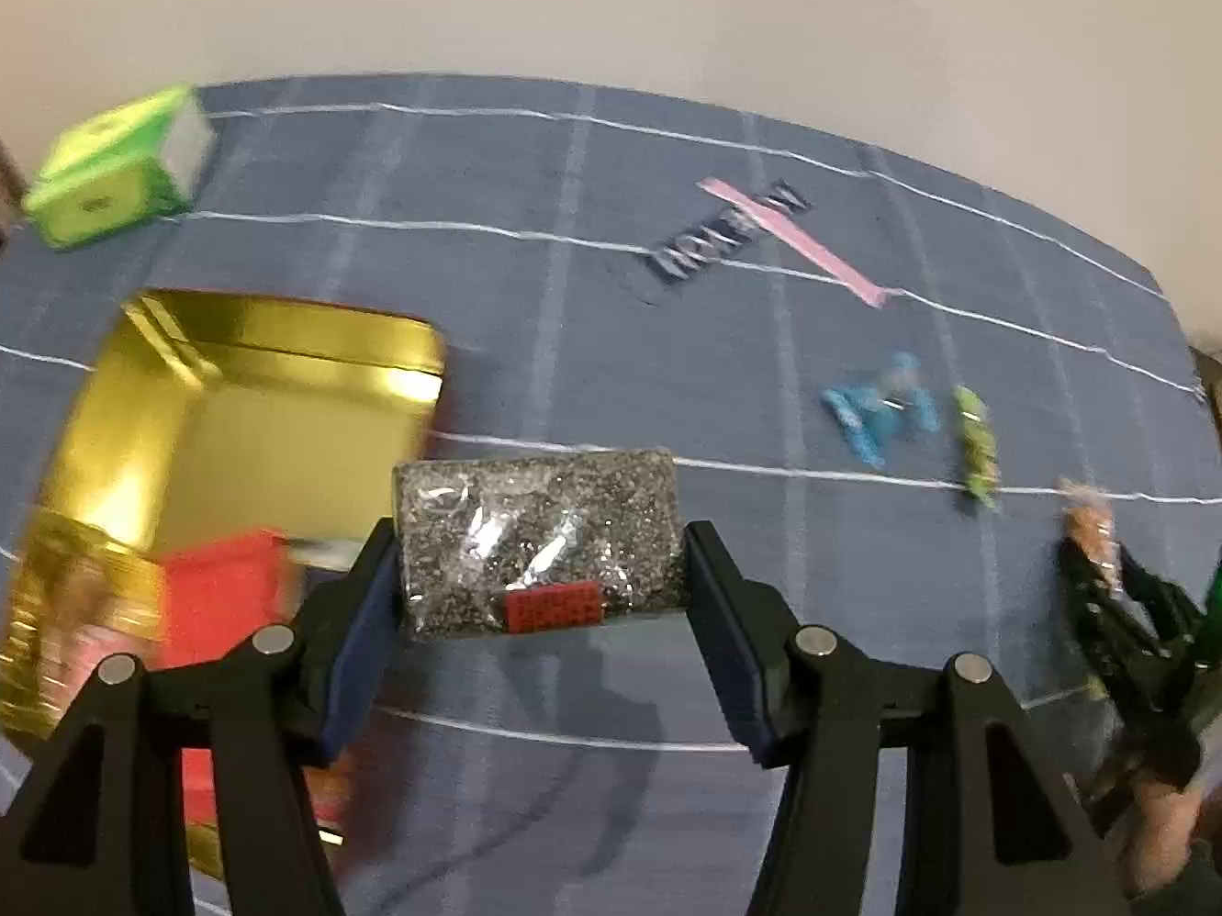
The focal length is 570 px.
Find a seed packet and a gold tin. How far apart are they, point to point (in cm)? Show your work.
Seed packet: pixel (541, 539), depth ≈ 10.2 cm
Gold tin: pixel (224, 442), depth ≈ 24.0 cm
Gap in the image plane ≈ 15.4 cm
Depth gap = 24.0 - 10.2 = 13.8 cm
Distance = √(gap in the image plane² + depth gap²) = √(15.4² + 13.8²) = 20.7 cm
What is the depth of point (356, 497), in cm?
23.2
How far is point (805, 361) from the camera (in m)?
0.28
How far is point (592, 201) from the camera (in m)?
0.33
